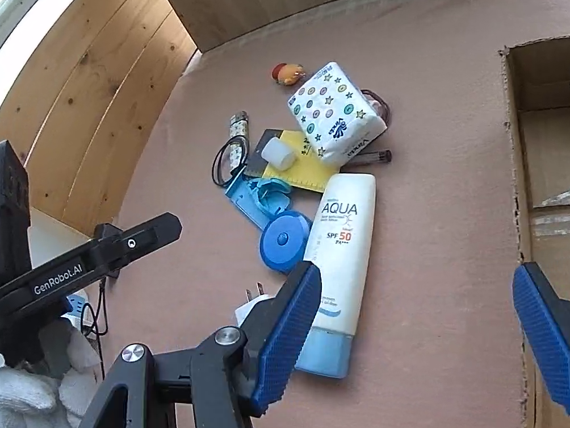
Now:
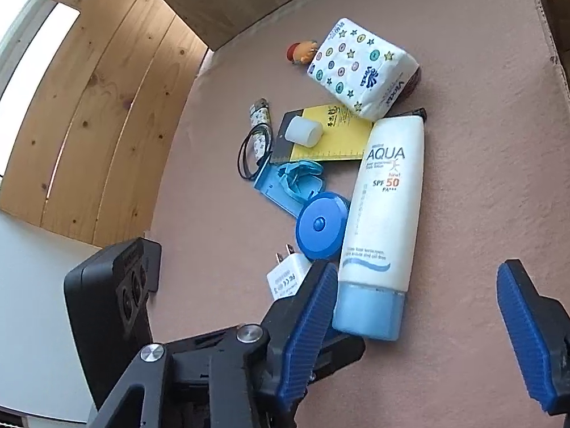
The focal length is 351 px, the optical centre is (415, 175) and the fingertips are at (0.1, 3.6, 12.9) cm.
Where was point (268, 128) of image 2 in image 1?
[246, 141]
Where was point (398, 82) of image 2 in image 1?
[362, 139]
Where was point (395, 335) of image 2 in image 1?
[342, 373]
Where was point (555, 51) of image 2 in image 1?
[511, 116]
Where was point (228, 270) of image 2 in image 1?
[190, 271]
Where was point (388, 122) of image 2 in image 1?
[344, 179]
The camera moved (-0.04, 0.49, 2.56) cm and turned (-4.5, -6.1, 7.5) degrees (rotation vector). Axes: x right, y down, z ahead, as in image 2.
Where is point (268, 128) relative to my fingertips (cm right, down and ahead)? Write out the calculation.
Same point in image 1: (246, 141)
Lens distortion: too large to triangulate
Depth by eye ≈ 31.2 cm
Right of the camera ≈ -13.9 cm
Down from the camera ≈ -4.4 cm
From the fingertips = (right, down, depth) - fingertips = (-13.9, -4.4, 31.2) - (0.1, 3.6, 12.9) = (-14.0, -8.0, 18.3) cm
Between the fingers? no
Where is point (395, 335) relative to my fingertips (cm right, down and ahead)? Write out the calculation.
Same point in image 1: (342, 373)
Lens distortion: too large to triangulate
Depth by eye ≈ 18.2 cm
Right of the camera ≈ -1.1 cm
Down from the camera ≈ 8.9 cm
From the fingertips = (right, down, depth) - fingertips = (-1.1, 8.9, 18.2) - (0.1, 3.6, 12.9) = (-1.2, 5.3, 5.3) cm
Between the fingers? no
